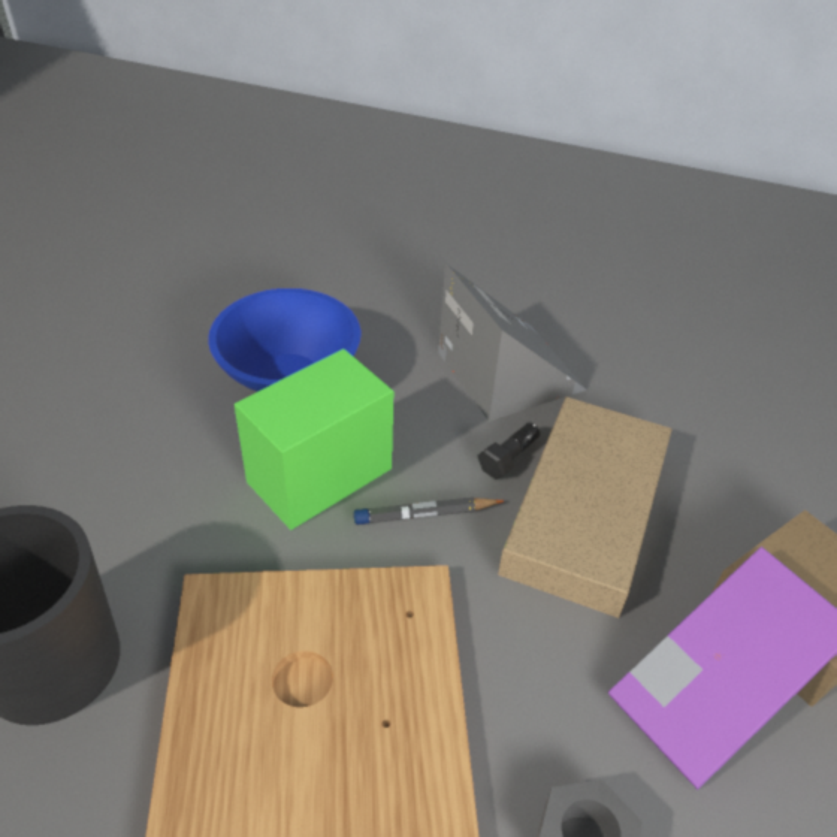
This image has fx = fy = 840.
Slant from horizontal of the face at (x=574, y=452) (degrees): 0
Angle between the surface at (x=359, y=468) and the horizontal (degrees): 90
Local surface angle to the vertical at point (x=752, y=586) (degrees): 65
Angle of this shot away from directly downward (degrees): 45
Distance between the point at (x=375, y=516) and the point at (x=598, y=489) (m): 0.12
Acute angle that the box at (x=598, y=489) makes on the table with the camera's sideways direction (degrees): 68
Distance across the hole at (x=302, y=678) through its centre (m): 0.03
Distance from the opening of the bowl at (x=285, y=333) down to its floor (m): 0.03
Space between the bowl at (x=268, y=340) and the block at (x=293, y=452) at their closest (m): 0.01
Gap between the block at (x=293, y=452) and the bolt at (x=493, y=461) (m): 0.05
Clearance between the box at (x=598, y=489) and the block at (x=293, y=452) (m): 0.08
